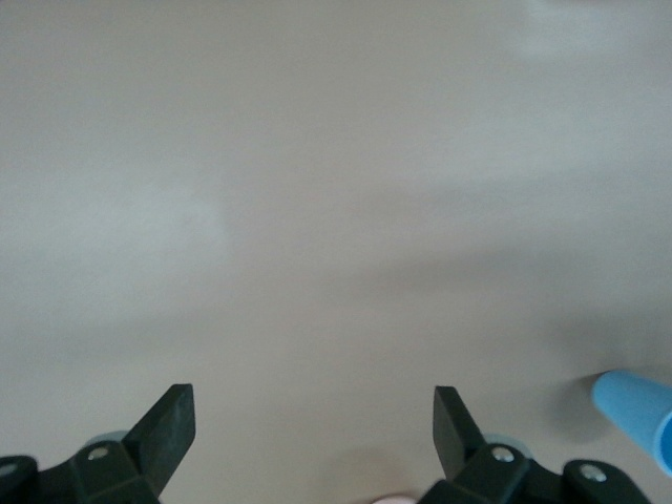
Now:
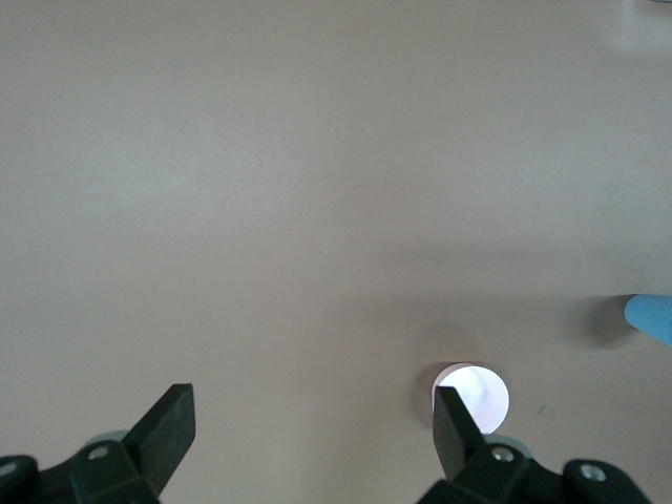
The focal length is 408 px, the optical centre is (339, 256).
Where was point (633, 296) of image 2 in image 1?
[601, 375]
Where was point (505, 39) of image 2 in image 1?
[370, 59]
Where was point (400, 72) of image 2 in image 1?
[230, 128]
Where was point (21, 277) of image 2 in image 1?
out of view
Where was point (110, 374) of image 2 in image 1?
out of view
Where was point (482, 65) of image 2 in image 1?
[344, 100]
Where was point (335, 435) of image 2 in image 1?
out of view
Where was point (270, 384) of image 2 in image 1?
out of view
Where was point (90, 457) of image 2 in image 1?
on the gripper
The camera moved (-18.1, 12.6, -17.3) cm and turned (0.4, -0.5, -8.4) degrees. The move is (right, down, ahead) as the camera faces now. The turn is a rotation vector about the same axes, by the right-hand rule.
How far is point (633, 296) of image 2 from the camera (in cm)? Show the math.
In image 1: (601, 375)
Lens distortion: small
With the camera's turn undone = (601, 375) rotated by (-0.4, 0.5, 8.4) degrees = (586, 416)
Disparity in y = 416 − 296 = 120 px
Pixels from centre = 416 − 256 = 160 px
Depth = (focal length × move down − pixels from centre × move ahead) / disparity = (408 × 12.6 − 160 × (-17.3)) / 120 = (5140.8 − (-2768)) / 120 = 7908.8 / 120 = 65.9 cm
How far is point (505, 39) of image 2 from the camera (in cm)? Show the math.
In image 1: (370, 59)
Lens distortion: small
With the camera's turn undone = (370, 59) rotated by (-0.4, 0.5, 8.4) degrees = (402, 69)
Disparity in x = 402 − 505 = -103 px
Pixels from centre = 402 − 339 = 63 px
Depth = (focal length × move right − pixels from centre × move ahead) / disparity = (408 × (-18.1) − 63 × (-17.3)) / (-103) = (-7384.8 − (-1089.9)) / (-103) = -6294.9 / (-103) = 61.1 cm
